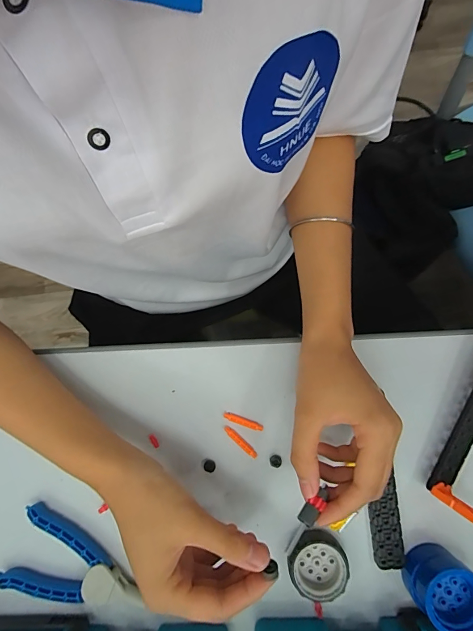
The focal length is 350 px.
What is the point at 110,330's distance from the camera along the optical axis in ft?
1.79

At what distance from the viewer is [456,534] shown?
309mm

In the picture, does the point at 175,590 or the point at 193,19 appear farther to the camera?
the point at 175,590

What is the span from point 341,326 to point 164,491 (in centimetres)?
18.6

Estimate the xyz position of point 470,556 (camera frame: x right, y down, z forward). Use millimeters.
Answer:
(207, 212, 313)

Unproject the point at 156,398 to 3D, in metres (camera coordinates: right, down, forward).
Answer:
(-0.075, 0.077, 0.333)

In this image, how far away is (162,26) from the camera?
0.487 feet

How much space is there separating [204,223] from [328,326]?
0.13 metres

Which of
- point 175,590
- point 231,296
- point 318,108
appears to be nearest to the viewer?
point 318,108

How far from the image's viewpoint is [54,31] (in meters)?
0.14

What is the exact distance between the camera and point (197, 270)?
1.137 ft

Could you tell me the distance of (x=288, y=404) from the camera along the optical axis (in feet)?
1.08

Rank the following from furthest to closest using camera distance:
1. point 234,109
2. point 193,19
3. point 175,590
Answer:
point 175,590, point 234,109, point 193,19

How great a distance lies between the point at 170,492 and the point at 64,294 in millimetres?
908

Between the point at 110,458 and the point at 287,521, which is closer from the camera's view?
the point at 110,458

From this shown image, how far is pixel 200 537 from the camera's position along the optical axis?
24.3cm

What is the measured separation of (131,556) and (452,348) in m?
0.32

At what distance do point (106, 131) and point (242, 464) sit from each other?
277mm

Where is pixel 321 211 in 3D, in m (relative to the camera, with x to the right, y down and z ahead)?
(0.081, -0.099, 0.336)

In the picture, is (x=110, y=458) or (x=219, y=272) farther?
(x=219, y=272)

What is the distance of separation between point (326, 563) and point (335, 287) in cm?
23.8

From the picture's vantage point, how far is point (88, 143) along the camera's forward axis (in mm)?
183

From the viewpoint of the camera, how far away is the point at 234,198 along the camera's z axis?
0.23 m
